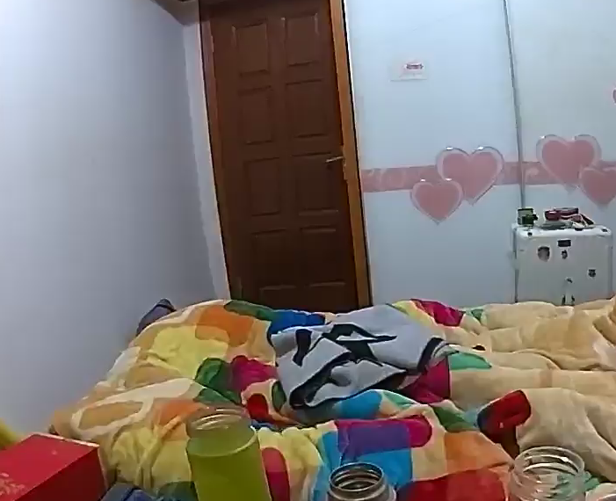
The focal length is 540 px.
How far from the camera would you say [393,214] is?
7.978 ft

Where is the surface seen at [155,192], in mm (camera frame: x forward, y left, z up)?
(2762, 795, 320)

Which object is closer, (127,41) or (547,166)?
(547,166)

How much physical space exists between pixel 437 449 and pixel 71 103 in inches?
79.61

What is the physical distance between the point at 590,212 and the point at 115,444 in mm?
2130

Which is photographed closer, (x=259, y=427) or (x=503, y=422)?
(x=503, y=422)

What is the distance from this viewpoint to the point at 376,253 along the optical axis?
248.0 centimetres

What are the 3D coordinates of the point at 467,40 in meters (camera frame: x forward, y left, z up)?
(2.208, -0.665, 0.949)

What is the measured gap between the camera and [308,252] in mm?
3194

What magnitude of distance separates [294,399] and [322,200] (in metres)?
2.210

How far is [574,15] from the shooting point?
204.7 centimetres

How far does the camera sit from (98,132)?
2.275 meters

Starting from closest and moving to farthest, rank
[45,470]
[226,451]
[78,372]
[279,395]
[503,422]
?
[226,451]
[45,470]
[503,422]
[279,395]
[78,372]

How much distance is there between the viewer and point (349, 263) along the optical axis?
10.277ft

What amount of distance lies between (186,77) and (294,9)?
760mm

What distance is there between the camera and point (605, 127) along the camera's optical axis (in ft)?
6.879

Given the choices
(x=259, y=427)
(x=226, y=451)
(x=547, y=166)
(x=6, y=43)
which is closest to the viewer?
(x=226, y=451)

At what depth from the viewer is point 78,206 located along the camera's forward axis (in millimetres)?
2110

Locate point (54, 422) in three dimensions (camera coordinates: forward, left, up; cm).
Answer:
(88.0, 47.2, -29.1)

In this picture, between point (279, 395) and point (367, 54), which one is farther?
point (367, 54)

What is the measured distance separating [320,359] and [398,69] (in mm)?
1681

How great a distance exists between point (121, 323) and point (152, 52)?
1.467 metres

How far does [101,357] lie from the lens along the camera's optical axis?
2.144 metres
